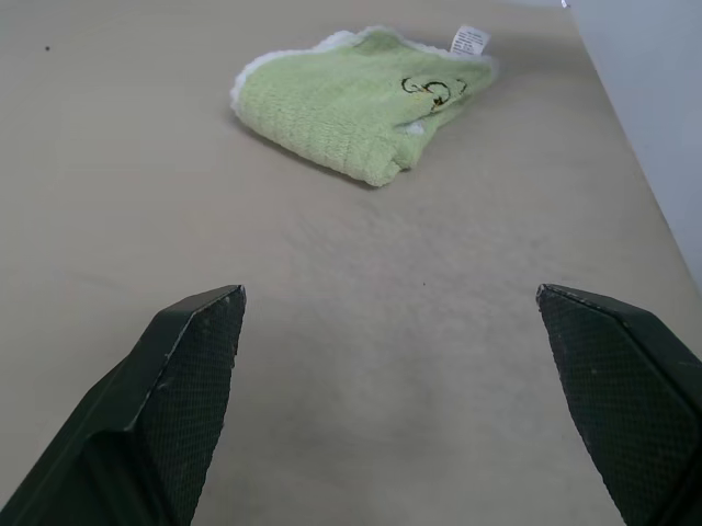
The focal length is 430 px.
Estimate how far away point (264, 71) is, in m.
0.262
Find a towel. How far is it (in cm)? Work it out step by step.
Position in the image: (357, 103)
Opposite edges: (244, 69), (442, 124)
Size in pixels = √((442 − 244)² + (124 − 69)²) = 205 px
Physical size ≈ 13.1 cm
Distance = focal length × physical size / size in pixels = 430 × 13.1 / 205 = 27.5 cm
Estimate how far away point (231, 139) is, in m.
0.275
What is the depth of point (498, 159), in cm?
28.1
